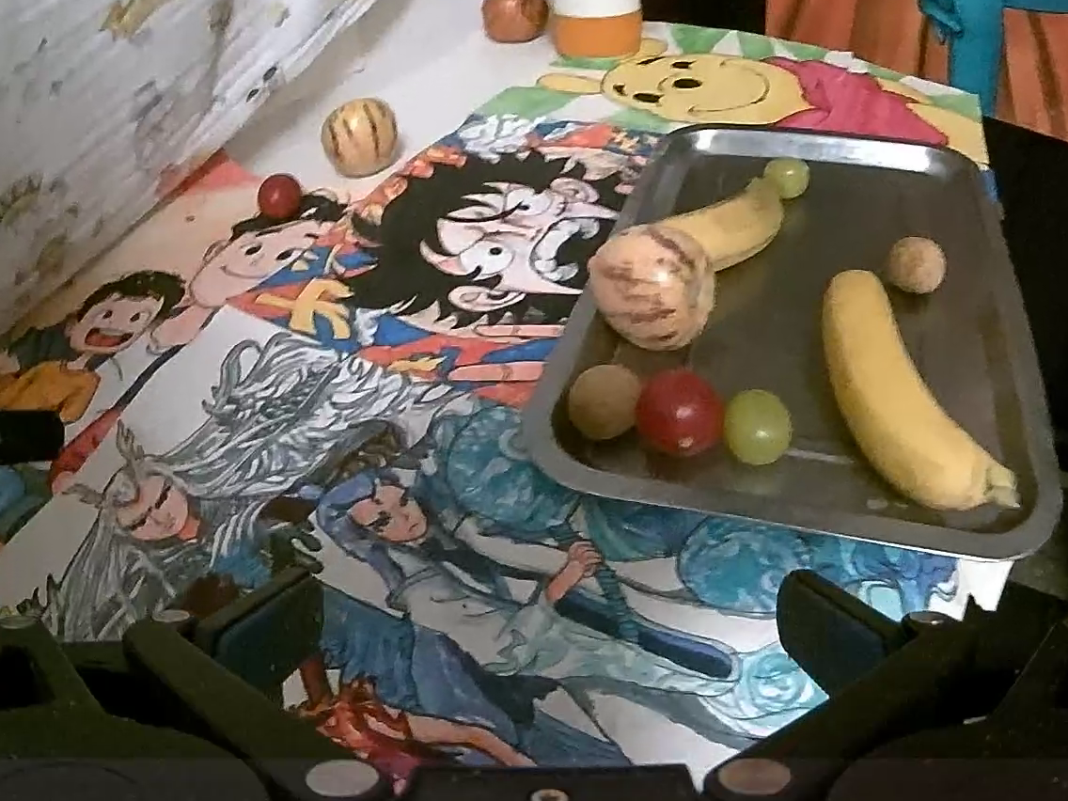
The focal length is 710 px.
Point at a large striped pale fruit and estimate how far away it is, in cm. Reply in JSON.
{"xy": [652, 289], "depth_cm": 27.0}
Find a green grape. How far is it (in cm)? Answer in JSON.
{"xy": [787, 176], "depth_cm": 36.7}
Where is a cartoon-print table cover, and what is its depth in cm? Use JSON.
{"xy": [392, 511], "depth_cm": 24.6}
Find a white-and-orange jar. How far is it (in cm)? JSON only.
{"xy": [596, 4], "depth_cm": 53.5}
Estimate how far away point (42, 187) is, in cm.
31.2
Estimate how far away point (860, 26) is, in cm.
70.6
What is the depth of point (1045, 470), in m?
0.212
